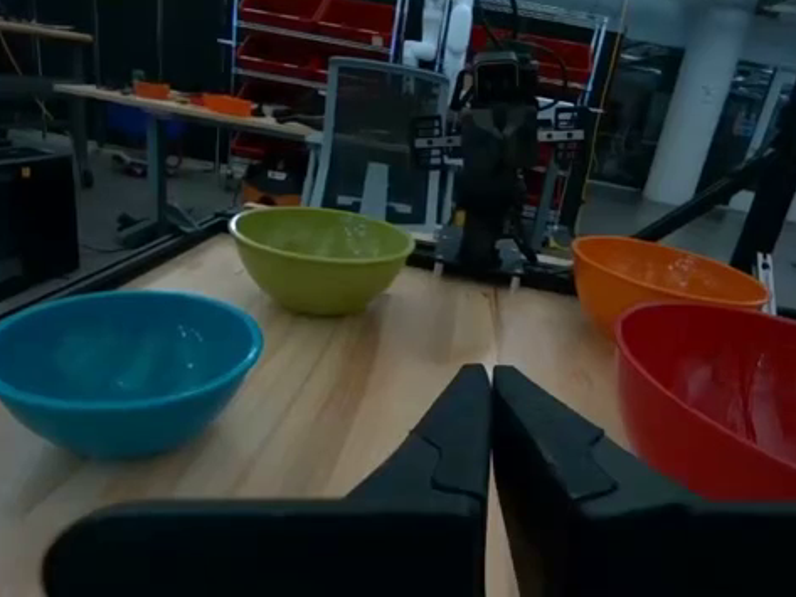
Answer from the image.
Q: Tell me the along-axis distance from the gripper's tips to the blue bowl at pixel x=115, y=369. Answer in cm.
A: 24 cm forward.
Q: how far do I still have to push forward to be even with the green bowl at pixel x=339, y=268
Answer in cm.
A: About 39 cm, forward only.
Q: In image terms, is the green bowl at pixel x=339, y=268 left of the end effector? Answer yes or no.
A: Yes
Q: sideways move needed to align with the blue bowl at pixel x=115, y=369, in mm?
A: From here, 242 mm left.
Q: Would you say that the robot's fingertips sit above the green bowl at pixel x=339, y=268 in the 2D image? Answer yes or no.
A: No.
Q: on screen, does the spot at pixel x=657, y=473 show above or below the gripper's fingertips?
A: The spot at pixel x=657, y=473 appears below the gripper's fingertips in the picture.
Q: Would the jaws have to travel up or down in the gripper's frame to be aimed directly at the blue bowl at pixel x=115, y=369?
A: In the gripper's own frame, pointing straight at the blue bowl at pixel x=115, y=369 requires the gripper to move down.
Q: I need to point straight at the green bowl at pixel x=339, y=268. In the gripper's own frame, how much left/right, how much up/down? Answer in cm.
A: Move the gripper 11 cm left and 9 cm down.
